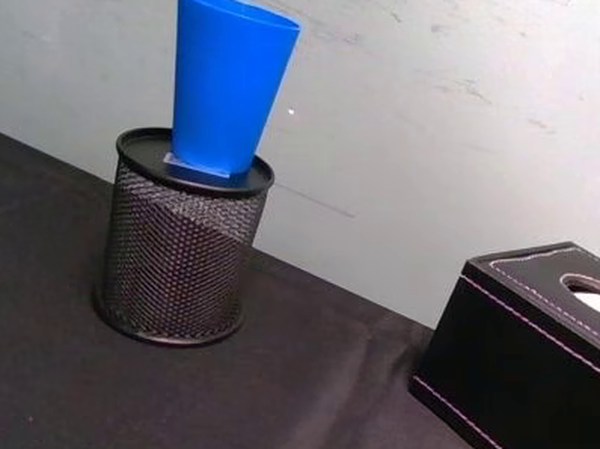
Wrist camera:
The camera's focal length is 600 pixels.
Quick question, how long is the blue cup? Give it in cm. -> about 9.4 centimetres
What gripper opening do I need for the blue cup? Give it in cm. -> about 4.9 centimetres
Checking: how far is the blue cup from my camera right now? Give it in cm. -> about 28.1 centimetres
